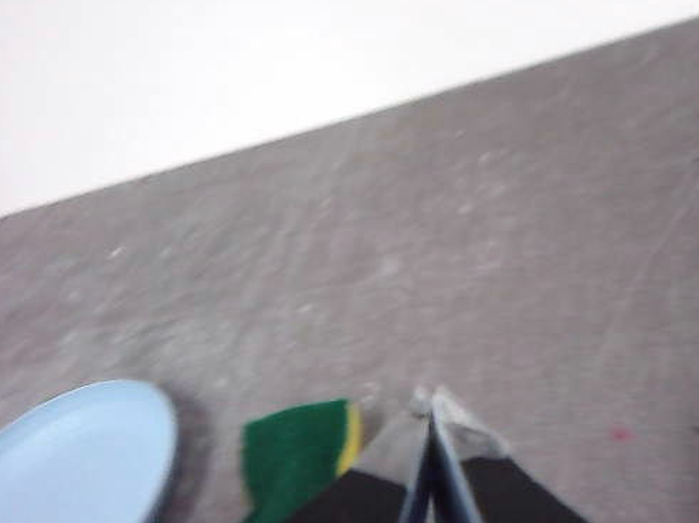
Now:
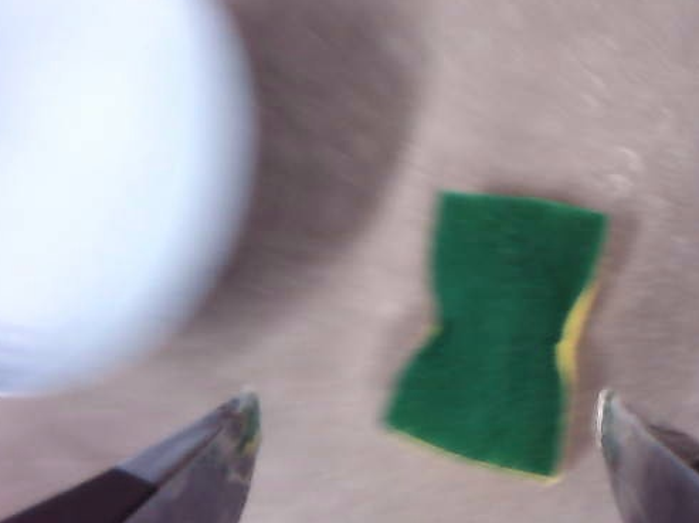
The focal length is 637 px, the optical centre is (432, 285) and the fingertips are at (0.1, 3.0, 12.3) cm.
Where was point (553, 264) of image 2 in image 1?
[319, 432]
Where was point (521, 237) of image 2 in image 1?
[295, 425]
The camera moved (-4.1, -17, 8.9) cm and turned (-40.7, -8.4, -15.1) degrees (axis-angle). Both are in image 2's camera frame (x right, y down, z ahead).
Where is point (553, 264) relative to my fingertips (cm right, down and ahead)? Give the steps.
In image 1: (319, 432)
Lens distortion: small
Without the rotation = (319, 432) rotated by (40.7, 8.4, 15.1) degrees = (438, -70)
Shift in y = -70 − 264 = -334 px
Pixels from centre = -70 − 285 = -355 px
Depth = (focal length × move down − pixels from centre × move ahead) / shift = (637 × (-17) − (-355) × 8.9) / (-334) = (-10829 − (-3159.5)) / (-334) = -7669.5 / (-334) = 23.0 cm
Right of the camera = (x − centre x) × depth / focal length = (553 − 432) × 23.0 / 637 = 4.4 cm
Down from the camera = (y − centre y) × depth / focal length = (264 − 285) × 23.0 / 637 = -0.8 cm
Offset = (right, down, depth) − fingertips = (4.4, -0.8, 23.0) − (0.1, 3.0, 12.3) = (4.3, -3.8, 10.7) cm
Between the fingers? no
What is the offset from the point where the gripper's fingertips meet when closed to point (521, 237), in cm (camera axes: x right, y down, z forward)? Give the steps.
In image 1: (295, 425)
Lens distortion: small
Without the rotation = (295, 425) rotated by (40.7, 8.4, 15.1) degrees = (414, -85)
Shift in y = -85 − 237 = -322 px
Pixels from centre = -85 − 285 = -370 px
Depth = (focal length × move down − pixels from centre × move ahead) / shift = (637 × (-17) − (-370) × 8.9) / (-322) = (-10829 − (-3293)) / (-322) = -7536 / (-322) = 23.4 cm
Right of the camera = (x − centre x) × depth / focal length = (521 − 432) × 23.4 / 637 = 3.3 cm
Down from the camera = (y − centre y) × depth / focal length = (237 − 285) × 23.4 / 637 = -1.8 cm
Offset = (right, down, depth) − fingertips = (3.3, -1.8, 23.4) − (0.1, 3.0, 12.3) = (3.2, -4.8, 11.1) cm
Between the fingers? no
